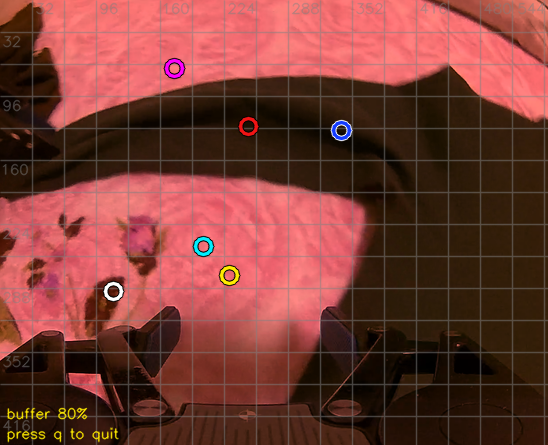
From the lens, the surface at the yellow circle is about 23.1 centimeters away.
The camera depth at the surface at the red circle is 25.7 centimeters.
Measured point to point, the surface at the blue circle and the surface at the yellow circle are 13.7 centimeters apart.
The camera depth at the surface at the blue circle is 24.3 centimeters.
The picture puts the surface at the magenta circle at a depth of 29.7 centimeters.
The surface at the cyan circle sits 23.8 centimeters from the camera.
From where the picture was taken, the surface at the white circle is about 23.1 centimeters away.
